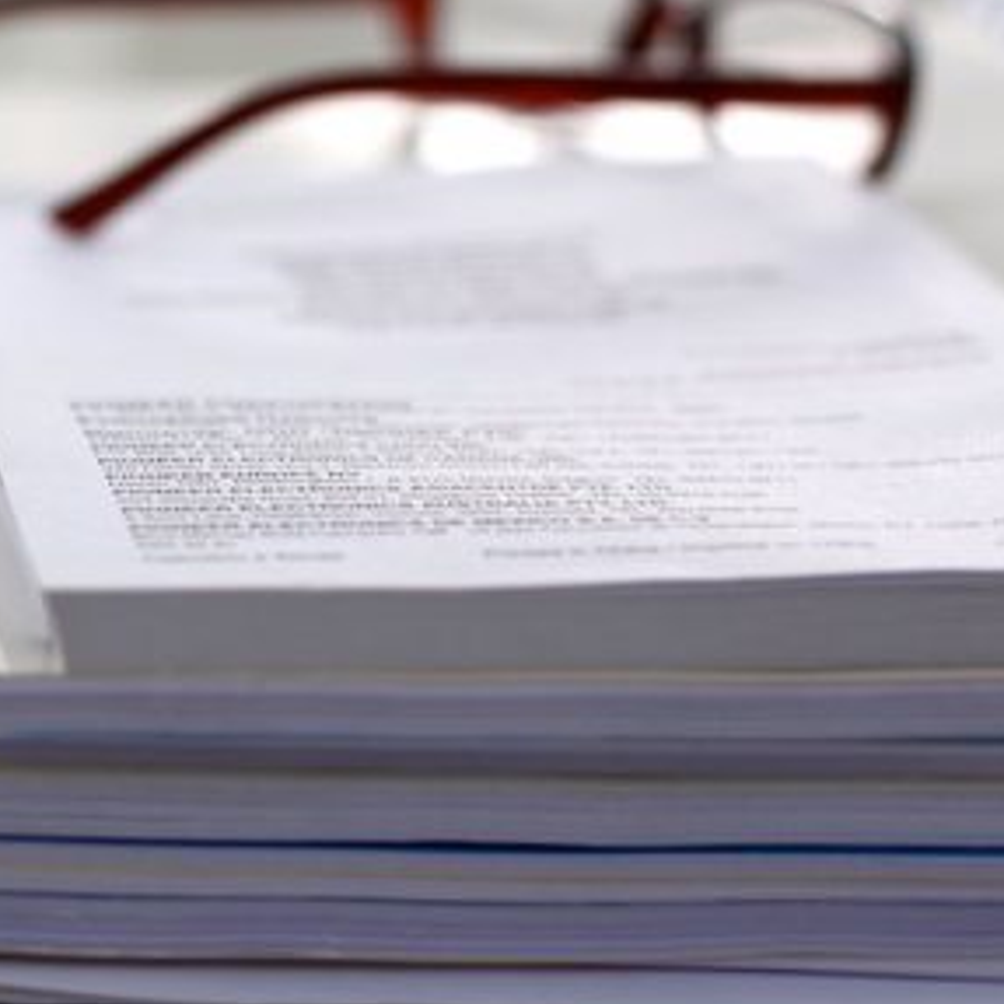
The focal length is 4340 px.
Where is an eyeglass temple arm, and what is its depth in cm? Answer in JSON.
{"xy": [488, 89], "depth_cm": 62.6}
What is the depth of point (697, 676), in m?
0.50
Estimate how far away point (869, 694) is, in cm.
49.7
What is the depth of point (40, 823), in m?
0.50
